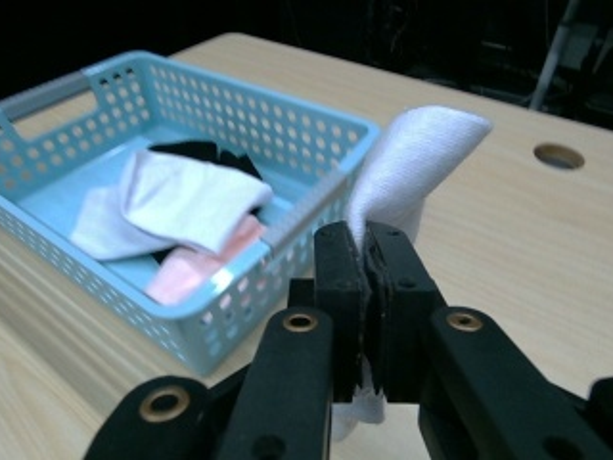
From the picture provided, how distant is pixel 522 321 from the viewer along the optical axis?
0.282 m

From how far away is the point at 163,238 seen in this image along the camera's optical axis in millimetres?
311

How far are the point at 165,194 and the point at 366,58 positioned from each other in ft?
4.909

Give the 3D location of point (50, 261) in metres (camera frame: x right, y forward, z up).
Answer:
(-0.198, 0.327, -0.025)

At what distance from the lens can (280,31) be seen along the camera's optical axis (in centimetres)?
156.3

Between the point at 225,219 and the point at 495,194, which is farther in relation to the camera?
the point at 495,194

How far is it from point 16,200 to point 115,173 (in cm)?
8.7

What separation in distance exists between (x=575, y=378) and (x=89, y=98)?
1.973 feet

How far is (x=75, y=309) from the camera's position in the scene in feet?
0.996

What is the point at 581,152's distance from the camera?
0.425 m

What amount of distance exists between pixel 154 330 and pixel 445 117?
211 mm

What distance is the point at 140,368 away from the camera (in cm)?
26.8

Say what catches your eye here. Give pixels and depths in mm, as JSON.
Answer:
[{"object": "white cloth", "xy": [407, 160], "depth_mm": 116}]

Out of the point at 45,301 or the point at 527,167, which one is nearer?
the point at 45,301

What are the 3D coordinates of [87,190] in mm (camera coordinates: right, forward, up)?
(-207, 399, 37)

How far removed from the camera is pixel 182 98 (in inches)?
16.90

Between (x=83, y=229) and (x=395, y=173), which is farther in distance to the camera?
(x=83, y=229)

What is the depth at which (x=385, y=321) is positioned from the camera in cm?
7.7
